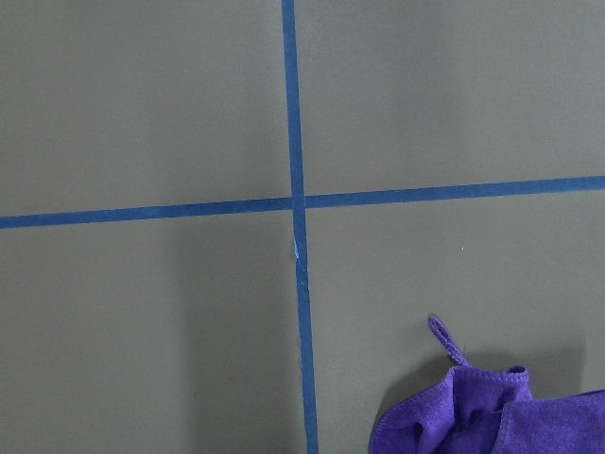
The estimated depth of point <235, 434> from the camera is 0.357 m.
Point <371, 431> has a depth from the camera of 0.349 m.
Along the camera's viewing axis, point <388, 234> is 0.345 m out.
Judging by eye, point <255, 319> is 0.355 m from the camera.
